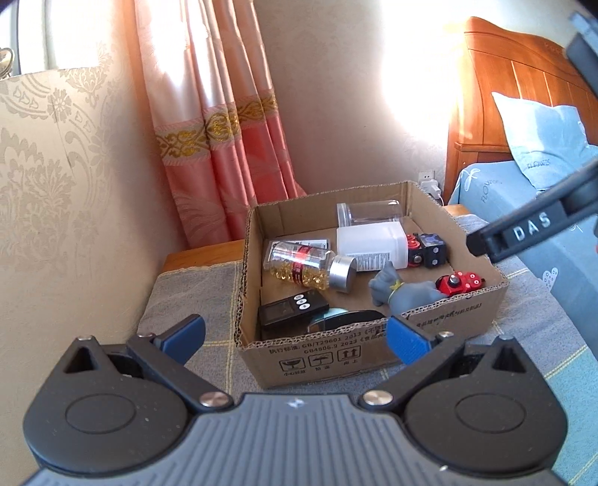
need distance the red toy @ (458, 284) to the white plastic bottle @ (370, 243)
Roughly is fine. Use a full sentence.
A straight line from the red toy @ (458, 284) to the white plastic bottle @ (370, 243) would be 11 cm long.
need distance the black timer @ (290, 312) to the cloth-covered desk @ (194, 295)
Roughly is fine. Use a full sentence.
A straight line from the black timer @ (290, 312) to the cloth-covered desk @ (194, 295) would be 15 cm long.
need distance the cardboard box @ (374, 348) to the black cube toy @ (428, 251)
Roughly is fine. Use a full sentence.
A straight line from the cardboard box @ (374, 348) to the black cube toy @ (428, 251) would be 15 cm long.
